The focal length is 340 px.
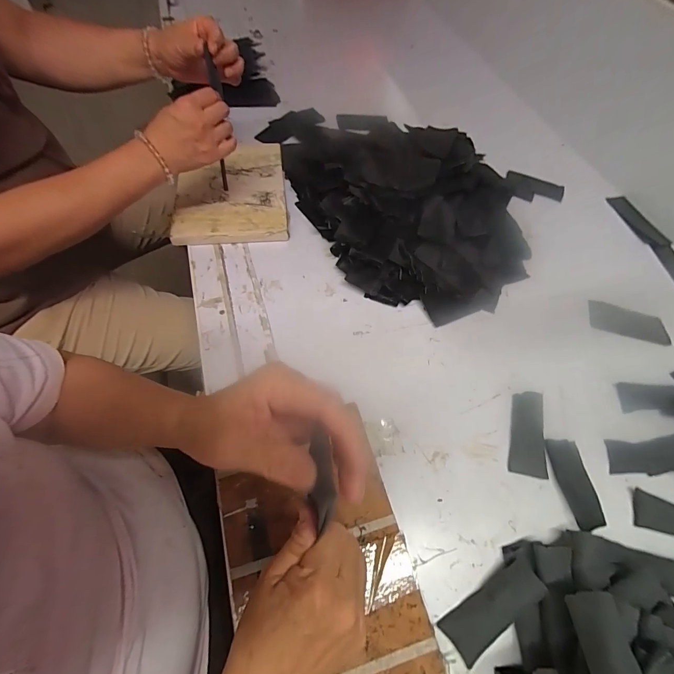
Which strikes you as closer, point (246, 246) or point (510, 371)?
point (510, 371)

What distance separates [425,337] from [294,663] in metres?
0.401

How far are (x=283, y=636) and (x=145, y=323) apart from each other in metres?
0.514

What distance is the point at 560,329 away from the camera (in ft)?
1.782

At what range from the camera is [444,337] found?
0.514m

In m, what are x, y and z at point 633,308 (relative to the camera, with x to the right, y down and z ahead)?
(0.488, -0.047, 0.570)

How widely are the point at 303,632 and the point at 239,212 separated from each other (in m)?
0.566

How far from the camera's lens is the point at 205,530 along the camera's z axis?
15.83 inches

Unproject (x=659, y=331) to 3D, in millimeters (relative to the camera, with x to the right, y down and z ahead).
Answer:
(513, -9, 552)

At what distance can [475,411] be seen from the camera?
1.500 ft

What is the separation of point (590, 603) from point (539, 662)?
0.091 metres

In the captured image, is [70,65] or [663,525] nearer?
[663,525]

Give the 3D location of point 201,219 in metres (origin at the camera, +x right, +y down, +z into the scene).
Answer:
(-0.228, -0.197, 0.577)

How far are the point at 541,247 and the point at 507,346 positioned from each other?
0.237 meters

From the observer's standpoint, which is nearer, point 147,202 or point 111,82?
point 111,82

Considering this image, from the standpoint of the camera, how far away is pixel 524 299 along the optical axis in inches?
22.15

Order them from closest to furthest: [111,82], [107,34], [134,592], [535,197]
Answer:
[134,592]
[107,34]
[111,82]
[535,197]

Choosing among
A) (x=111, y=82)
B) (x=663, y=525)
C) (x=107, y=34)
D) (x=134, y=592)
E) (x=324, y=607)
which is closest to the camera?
(x=324, y=607)

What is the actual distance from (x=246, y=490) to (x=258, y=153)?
615 mm

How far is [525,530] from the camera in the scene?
39.1 centimetres

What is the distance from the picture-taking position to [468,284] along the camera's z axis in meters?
0.544

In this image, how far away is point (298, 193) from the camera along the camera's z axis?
25.10 inches

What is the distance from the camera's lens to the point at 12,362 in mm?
251
